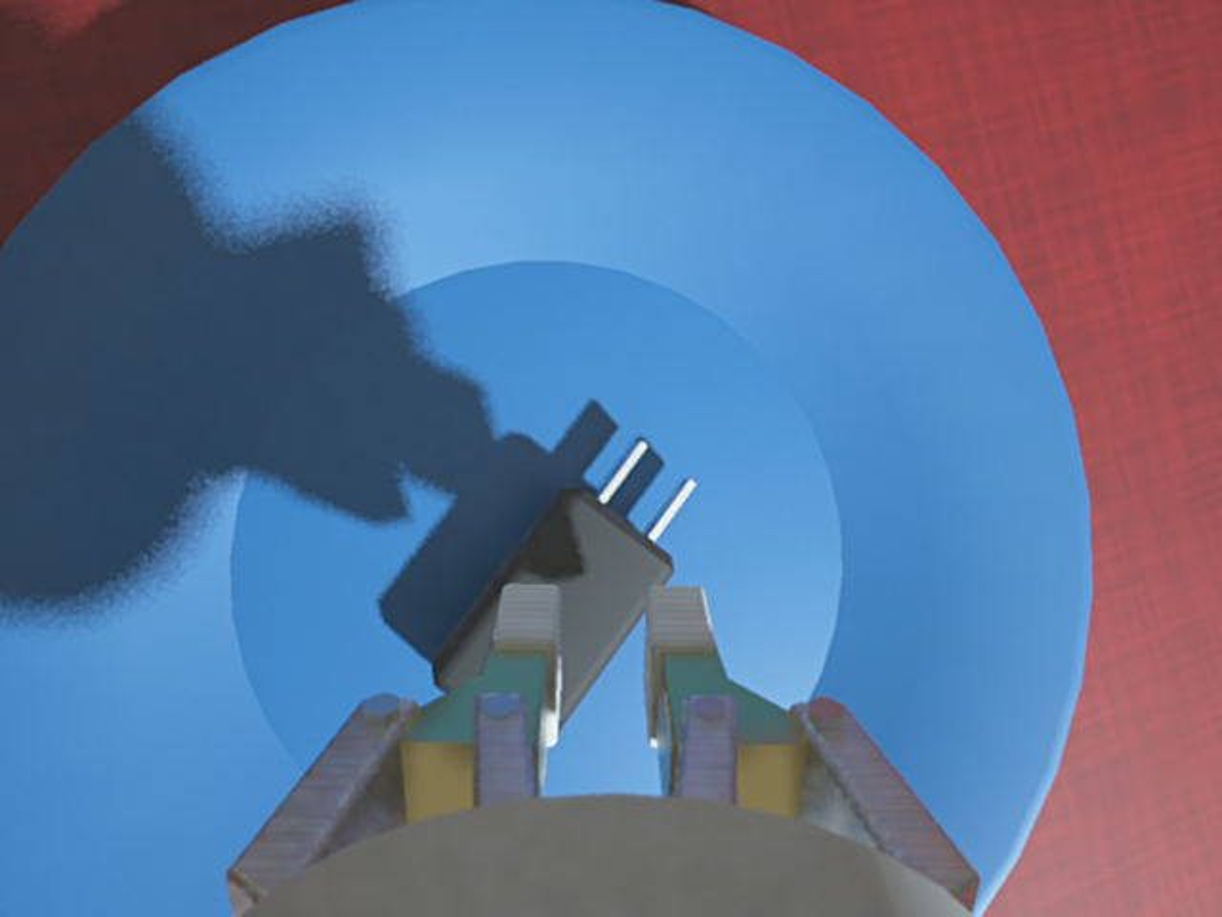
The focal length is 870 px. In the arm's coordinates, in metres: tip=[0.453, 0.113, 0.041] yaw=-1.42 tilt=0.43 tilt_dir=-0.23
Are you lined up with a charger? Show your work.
Charger: at (587, 577)
Going straight down, the gripper lands at: (583, 613)
Offset right in the picture ≈ 0.000 m
Offset up in the picture ≈ 0.007 m
Picture right, in the arm's axes = (cos(yaw), sin(yaw)) = (cos(-1.42), sin(-1.42)) = (0.150, -0.989)
Picture up, in the arm's axes = (-sin(yaw), cos(yaw)) = (0.989, 0.150)
Move = offset right × picture right + offset up × picture up = 0.000 × (0.150, -0.989) + 0.007 × (0.989, 0.150) = (0.007, 0.001) m
New position = tip + move = (0.453, 0.113) + (0.007, 0.001) = (0.460, 0.114) m
Length of the move = √(0.007² + 0.001²) = 0.007 m
Lined up (within 0.02 m)? 0.007 < 0.02, so yes
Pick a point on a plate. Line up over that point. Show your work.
Plate: at (474, 346)
Going straight down, the gripper lands at: (583, 613)
Offset right in the picture ≈ -0.021 m
Offset up in the picture ≈ 0.052 m
Picture right, in the arm's axes = (cos(yaw), sin(yaw)) = (cos(-1.42), sin(-1.42)) = (0.150, -0.989)
Picture up, in the arm's axes = (-sin(yaw), cos(yaw)) = (0.989, 0.150)
Move = offset right × picture right + offset up × picture up = -0.021 × (0.150, -0.989) + 0.052 × (0.989, 0.150) = (0.048, 0.029) m
New position = tip + move = (0.453, 0.113) + (0.048, 0.029) = (0.501, 0.142) m
Length of the move = √(0.048² + 0.029²) = 0.056 m
Lined up before moving (within 0.02 m)? 0.056 ≥ 0.02, so no
